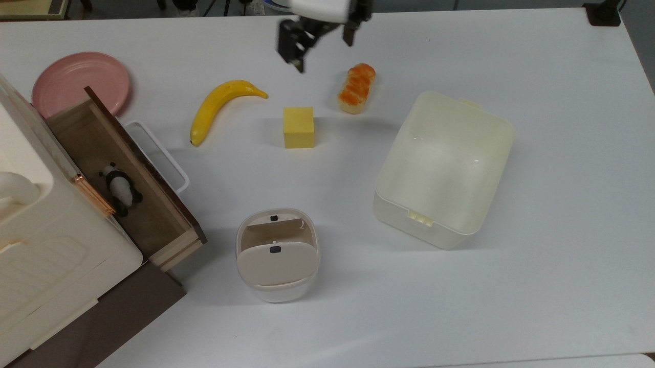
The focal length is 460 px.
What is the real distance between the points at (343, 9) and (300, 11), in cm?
4.9
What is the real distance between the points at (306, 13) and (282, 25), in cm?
10.2
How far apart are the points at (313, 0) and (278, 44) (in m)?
0.15
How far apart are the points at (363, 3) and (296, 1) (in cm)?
17.0
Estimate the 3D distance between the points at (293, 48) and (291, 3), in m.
0.12
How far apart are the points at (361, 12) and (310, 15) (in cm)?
19.1
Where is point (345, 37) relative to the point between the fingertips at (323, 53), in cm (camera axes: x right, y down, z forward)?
3.4, -2.7, 0.3
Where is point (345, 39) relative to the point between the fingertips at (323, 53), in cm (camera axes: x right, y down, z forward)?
3.5, -2.5, 0.7
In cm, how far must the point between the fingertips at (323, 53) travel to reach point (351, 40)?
4.8
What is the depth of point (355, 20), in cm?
66.6
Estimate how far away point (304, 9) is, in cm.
50.1
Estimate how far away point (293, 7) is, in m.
0.50
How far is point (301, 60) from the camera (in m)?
0.66
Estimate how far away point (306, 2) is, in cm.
49.6
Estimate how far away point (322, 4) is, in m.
0.50
